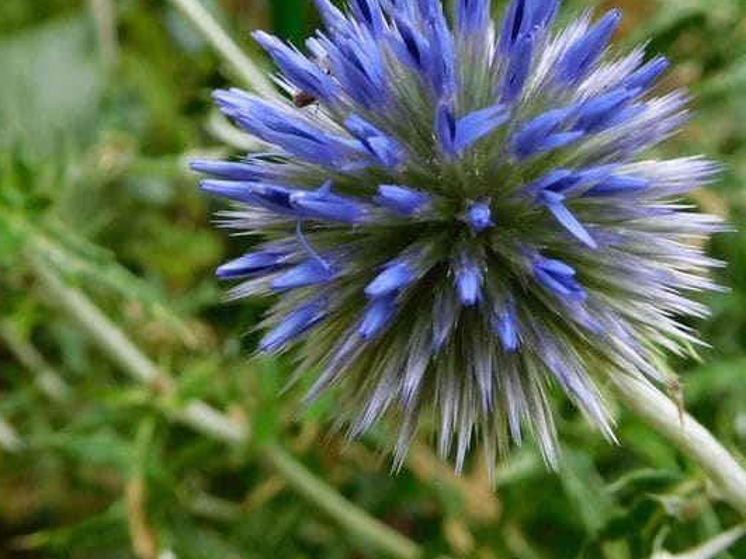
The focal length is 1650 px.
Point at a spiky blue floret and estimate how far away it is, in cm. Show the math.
Position in the image: (465, 211)
Endpoints: (259, 34), (653, 372)
Size in pixels = √((653 − 259)² + (372 − 34)²) = 519 px
Real size ≈ 5.1 cm
Depth = focal length × real size / size in pixels = 1650 × 5.1 / 519 = 16.2 cm
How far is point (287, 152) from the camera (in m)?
0.160
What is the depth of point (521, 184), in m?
0.161
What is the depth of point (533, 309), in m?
0.163
